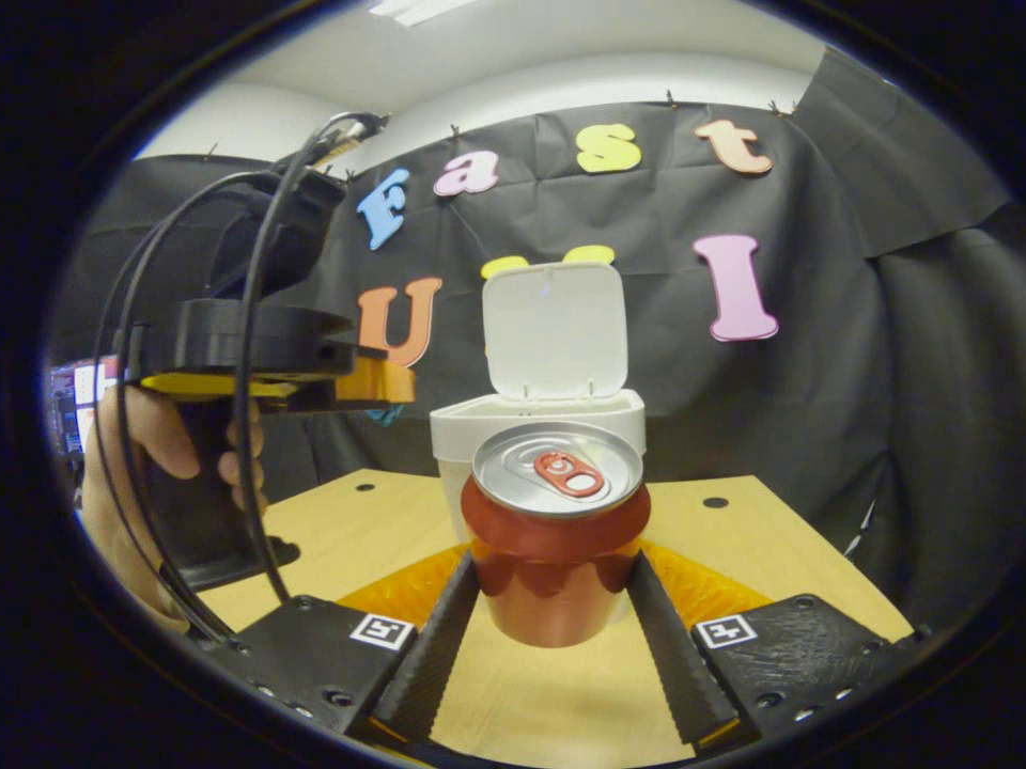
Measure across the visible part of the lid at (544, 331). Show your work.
Physical size ≈ 19.0 cm
Edges: (485, 335), (626, 327)
Size in the image = √((626 - 485)² + (335 - 327)²) = 141 px
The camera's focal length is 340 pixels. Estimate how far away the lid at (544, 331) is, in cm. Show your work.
Depth = focal length · physical size / size in the image = 340 · 19.0 / 141 = 45.8 cm
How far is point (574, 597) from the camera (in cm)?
9.8
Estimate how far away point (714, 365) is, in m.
0.715
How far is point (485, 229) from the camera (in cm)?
84.5
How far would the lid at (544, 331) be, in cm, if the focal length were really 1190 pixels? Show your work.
Depth = focal length · physical size / size in the image = 1190 · 19.0 / 141 = 160.4 cm
